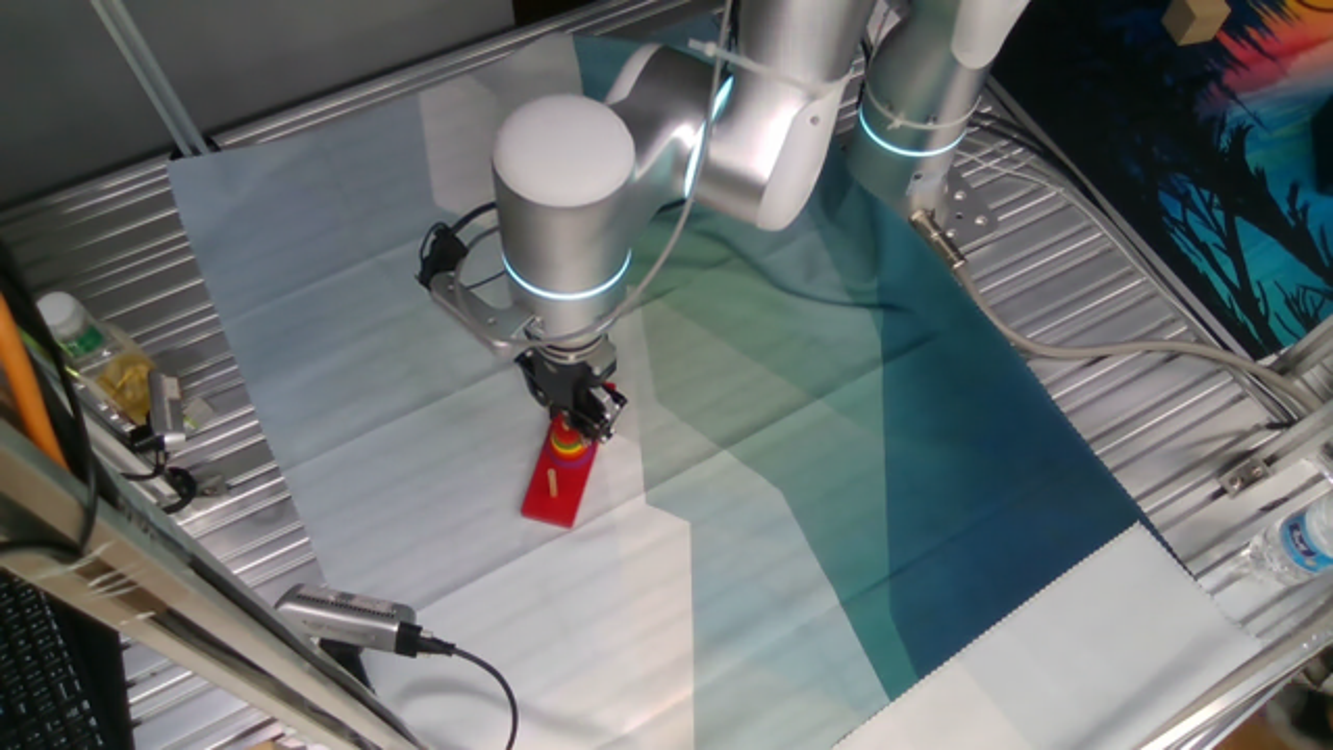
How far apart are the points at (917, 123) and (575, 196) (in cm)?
55.6
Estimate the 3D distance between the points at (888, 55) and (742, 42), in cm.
39.6
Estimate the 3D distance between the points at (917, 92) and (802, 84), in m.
0.40
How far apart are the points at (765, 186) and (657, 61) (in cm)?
12.4
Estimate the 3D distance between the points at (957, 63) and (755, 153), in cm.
38.9
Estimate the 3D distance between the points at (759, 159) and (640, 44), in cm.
13.2
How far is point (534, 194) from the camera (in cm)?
62.8
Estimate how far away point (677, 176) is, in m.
0.71
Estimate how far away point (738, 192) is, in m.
0.71
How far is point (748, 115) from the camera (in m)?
0.69
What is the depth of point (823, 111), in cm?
68.1
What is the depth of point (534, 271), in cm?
70.7
